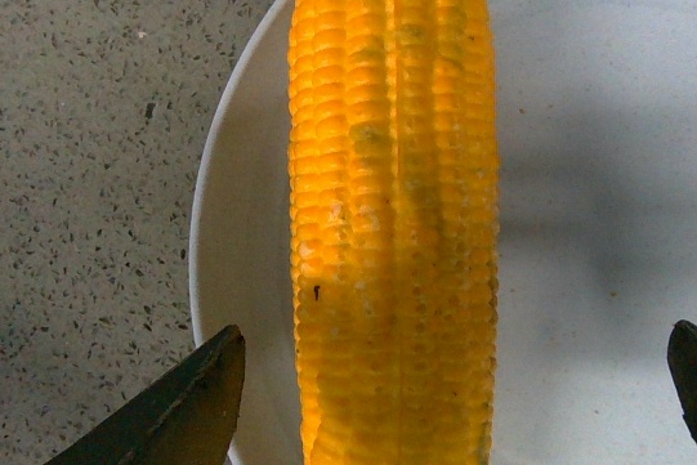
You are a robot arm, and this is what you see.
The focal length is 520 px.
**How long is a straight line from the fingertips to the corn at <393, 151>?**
~3.9 centimeters

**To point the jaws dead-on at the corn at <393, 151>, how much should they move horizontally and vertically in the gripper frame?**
left: 1.2 centimeters / up: 2.9 centimeters

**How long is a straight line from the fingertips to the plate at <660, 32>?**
~10.8 centimeters

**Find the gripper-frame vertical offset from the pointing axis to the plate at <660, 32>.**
up: 4.4 centimeters

